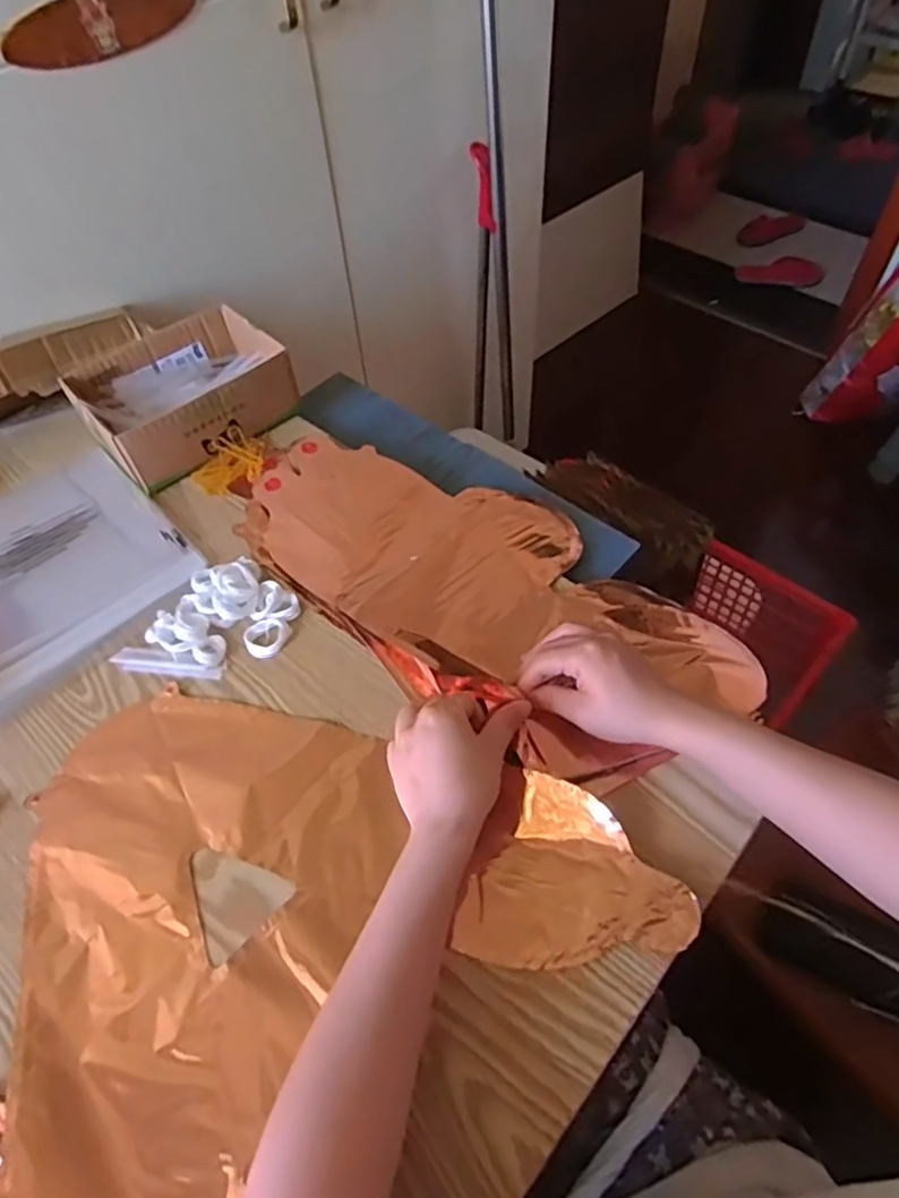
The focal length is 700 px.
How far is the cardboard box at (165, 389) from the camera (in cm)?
68.1
